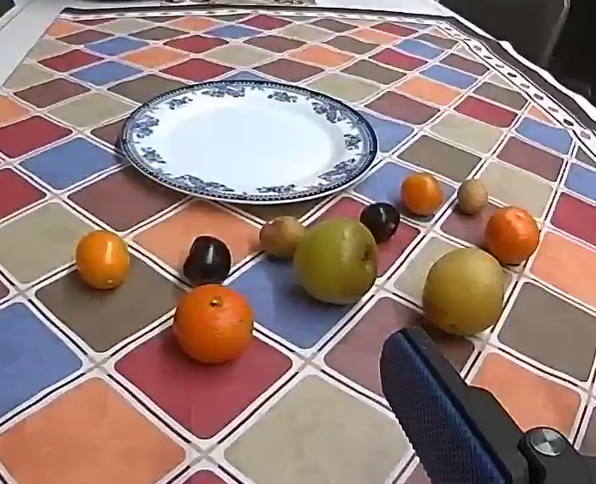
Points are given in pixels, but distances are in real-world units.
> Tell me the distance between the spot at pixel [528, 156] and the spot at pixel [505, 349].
264 millimetres
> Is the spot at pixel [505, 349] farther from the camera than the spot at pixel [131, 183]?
Nope
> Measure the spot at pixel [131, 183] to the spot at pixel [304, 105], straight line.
198 millimetres
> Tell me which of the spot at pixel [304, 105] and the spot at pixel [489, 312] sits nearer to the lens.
The spot at pixel [489, 312]
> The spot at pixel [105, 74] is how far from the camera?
550 millimetres
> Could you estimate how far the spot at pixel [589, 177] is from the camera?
470 millimetres
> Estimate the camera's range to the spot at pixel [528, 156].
487 millimetres
